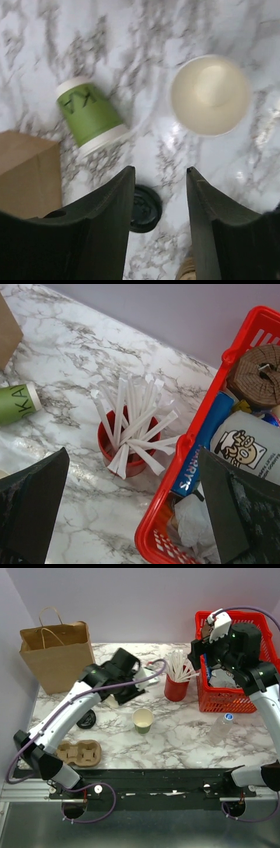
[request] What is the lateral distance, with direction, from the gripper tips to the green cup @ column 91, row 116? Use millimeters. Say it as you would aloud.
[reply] Left by one hundred nine millimetres
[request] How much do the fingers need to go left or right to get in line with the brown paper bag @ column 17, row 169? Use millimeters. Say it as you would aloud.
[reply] Left by two hundred thirty-four millimetres
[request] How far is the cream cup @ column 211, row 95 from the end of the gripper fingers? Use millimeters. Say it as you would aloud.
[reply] Two hundred thirty-two millimetres
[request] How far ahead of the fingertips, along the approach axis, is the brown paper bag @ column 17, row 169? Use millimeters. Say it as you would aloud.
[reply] One hundred fifteen millimetres
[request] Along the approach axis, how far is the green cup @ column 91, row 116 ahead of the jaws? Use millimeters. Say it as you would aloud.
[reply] One hundred sixty-two millimetres
